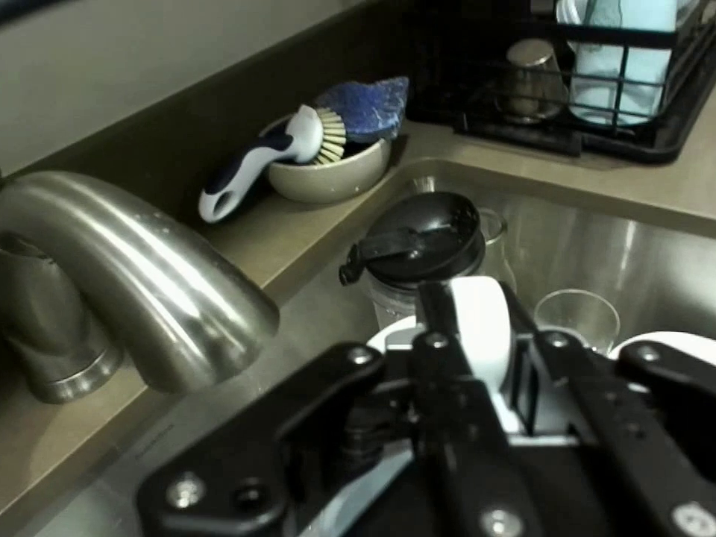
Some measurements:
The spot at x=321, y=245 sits 48 cm from the camera.
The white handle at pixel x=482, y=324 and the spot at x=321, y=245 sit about 34 cm from each other.
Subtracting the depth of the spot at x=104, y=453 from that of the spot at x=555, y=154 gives 18 cm.
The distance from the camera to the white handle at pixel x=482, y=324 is 14 cm.
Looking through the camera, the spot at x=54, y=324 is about 33 cm away.
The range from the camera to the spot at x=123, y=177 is 47 cm.
